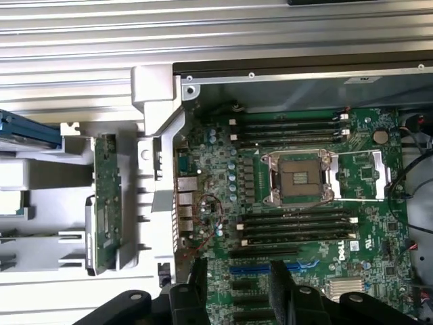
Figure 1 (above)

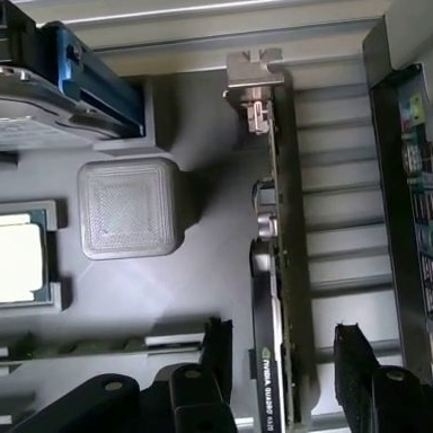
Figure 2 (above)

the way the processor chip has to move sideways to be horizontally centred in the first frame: left.
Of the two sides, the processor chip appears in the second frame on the left.
